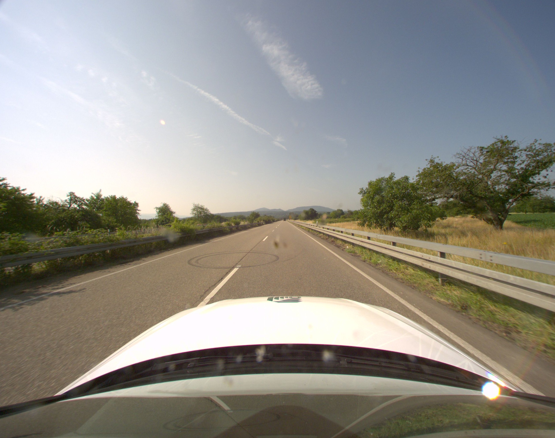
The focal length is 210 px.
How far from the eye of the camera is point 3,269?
523 centimetres

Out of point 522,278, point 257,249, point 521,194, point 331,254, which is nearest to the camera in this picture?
point 522,278

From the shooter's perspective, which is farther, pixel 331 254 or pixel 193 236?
pixel 193 236

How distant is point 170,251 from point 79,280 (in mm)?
5047

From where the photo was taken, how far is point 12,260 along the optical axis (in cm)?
515

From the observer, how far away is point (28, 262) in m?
5.67

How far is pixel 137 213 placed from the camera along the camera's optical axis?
41.6 meters

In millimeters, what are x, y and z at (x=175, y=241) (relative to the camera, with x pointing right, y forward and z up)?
(-6855, 13390, -1526)

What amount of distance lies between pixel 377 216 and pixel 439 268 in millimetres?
21082

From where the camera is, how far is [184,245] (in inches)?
546

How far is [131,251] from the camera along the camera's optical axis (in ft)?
31.8

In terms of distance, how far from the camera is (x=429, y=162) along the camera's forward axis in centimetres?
2262

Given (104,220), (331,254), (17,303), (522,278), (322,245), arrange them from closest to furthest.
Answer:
(522,278) → (17,303) → (331,254) → (322,245) → (104,220)

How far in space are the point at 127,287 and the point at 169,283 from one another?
88 cm

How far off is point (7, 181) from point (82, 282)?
28591 mm

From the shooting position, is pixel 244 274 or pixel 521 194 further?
pixel 521 194

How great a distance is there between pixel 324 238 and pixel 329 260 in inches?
357

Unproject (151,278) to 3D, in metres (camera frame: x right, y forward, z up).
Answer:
(-3.51, 5.60, -1.62)

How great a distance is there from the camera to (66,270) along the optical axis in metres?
6.86

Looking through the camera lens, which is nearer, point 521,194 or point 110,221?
point 521,194

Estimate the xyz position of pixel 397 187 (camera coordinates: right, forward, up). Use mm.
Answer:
(12029, 21443, 3144)

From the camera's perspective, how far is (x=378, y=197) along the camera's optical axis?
23.1 metres

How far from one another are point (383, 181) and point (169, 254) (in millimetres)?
20914
